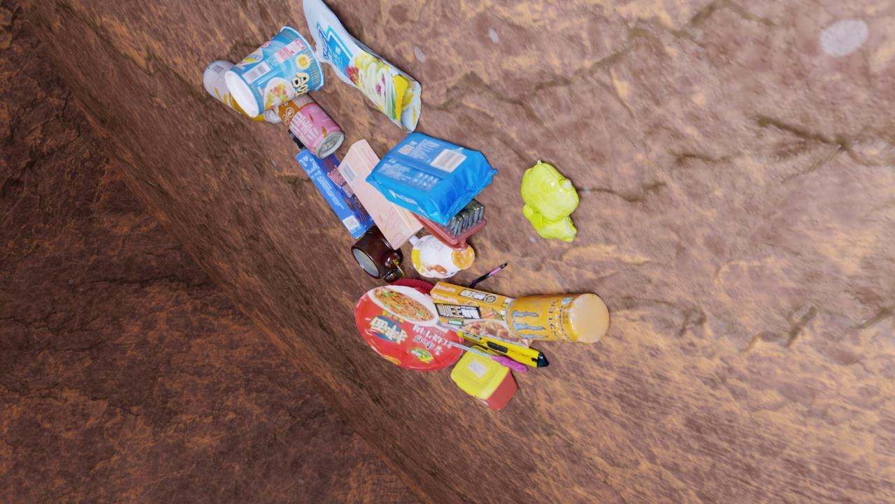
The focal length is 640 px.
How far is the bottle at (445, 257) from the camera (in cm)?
90.9
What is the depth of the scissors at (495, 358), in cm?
100.5
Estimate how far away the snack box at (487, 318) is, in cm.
94.0
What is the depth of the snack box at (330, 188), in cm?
103.1
